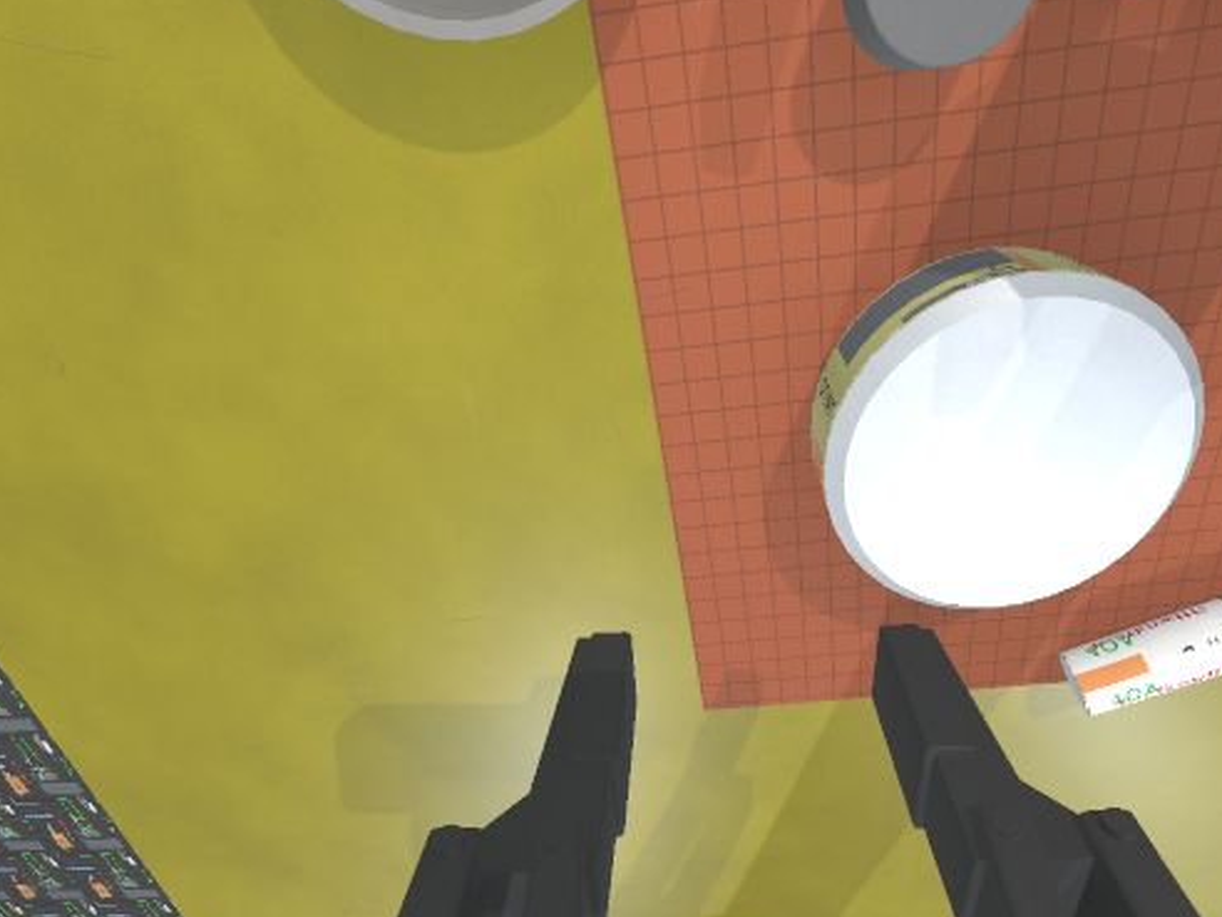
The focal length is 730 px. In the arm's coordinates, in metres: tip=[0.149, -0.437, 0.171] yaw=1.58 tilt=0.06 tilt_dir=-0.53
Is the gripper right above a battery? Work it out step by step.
Battery: at (1200, 642)
Spot straight below the gripper: (742, 493)
Error right in the picture ≈ 0.134 m
Error up in the picture ≈ -0.042 m
Picture right, in the arm's axes = (cos(yaw), sin(yaw)) = (cos(1.58), sin(1.58)) = (-0.009, 1.000)
Picture up, in the arm's axes = (-sin(yaw), cos(yaw)) = (-1.000, -0.009)
Move = error right · picture right + error up · picture up = 0.134 · (-0.009, 1.000) + (-0.042) · (-1.000, -0.009) = (0.041, 0.134) m
Target = tip + move = (0.149, -0.437) + (0.041, 0.134) = (0.190, -0.303) m
Distance to move = √(0.041² + 0.134²) = 0.140 m
Lined up (within 0.02 m)? 0.140 ≥ 0.02, so no
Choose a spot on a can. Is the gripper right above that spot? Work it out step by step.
Can: at (1004, 428)
Spot straight below the gripper: (742, 493)
Error right in the picture ≈ 0.056 m
Error up in the picture ≈ 0.033 m
Picture right, in the arm's axes = (cos(yaw), sin(yaw)) = (cos(1.58), sin(1.58)) = (-0.009, 1.000)
Picture up, in the arm's axes = (-sin(yaw), cos(yaw)) = (-1.000, -0.009)
Move = error right · picture right + error up · picture up = 0.056 · (-0.009, 1.000) + 0.033 · (-1.000, -0.009) = (-0.034, 0.056) m
Target = tip + move = (0.149, -0.437) + (-0.034, 0.056) = (0.115, -0.381) m
Distance to move = √((-0.034)² + 0.056²) = 0.066 m
Lined up (within 0.02 m)? 0.066 ≥ 0.02, so no
